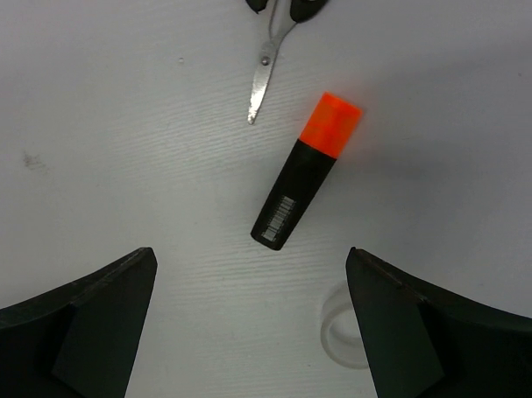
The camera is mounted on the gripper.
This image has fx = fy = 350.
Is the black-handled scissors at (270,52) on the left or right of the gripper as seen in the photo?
right
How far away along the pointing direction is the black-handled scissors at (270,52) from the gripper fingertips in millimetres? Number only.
130
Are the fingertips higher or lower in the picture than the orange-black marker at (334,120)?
Lower.
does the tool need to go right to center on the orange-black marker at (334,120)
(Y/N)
Y.
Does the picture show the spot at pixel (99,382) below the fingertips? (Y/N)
Y.
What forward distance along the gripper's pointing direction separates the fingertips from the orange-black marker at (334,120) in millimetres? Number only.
91
